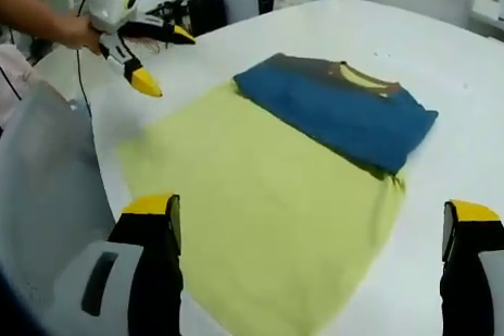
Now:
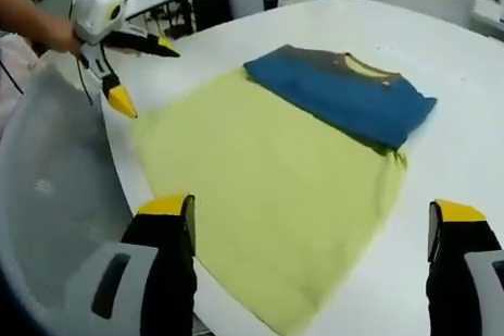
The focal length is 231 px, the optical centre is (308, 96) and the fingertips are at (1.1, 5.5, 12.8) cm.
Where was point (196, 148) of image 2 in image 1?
[182, 169]
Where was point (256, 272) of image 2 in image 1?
[245, 301]
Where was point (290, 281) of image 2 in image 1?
[281, 310]
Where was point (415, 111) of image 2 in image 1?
[415, 127]
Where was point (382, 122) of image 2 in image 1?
[380, 141]
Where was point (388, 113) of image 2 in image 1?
[386, 130]
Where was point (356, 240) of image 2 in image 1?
[352, 269]
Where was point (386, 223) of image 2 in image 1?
[382, 251]
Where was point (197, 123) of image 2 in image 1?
[184, 142]
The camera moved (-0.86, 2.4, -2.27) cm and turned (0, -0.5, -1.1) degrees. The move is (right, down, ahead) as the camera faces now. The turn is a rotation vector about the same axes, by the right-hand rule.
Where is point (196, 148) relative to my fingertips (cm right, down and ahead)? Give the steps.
Match in image 1: (182, 169)
Lens distortion: too large to triangulate
Depth ≈ 27.5 cm
Right of the camera ≈ -14.9 cm
Down from the camera ≈ 6.9 cm
From the fingertips = (right, down, depth) − fingertips = (-14.9, 6.9, 27.5) − (1.1, 5.5, 12.8) = (-16.0, 1.4, 14.7) cm
Between the fingers? no
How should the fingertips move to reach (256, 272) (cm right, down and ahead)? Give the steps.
Match in image 1: (245, 301)
Lens distortion: too large to triangulate
Depth ≈ 15.7 cm
Right of the camera ≈ -4.6 cm
Down from the camera ≈ 15.6 cm
From the fingertips = (right, down, depth) − fingertips = (-4.6, 15.6, 15.7) − (1.1, 5.5, 12.8) = (-5.7, 10.1, 2.9) cm
Between the fingers? no
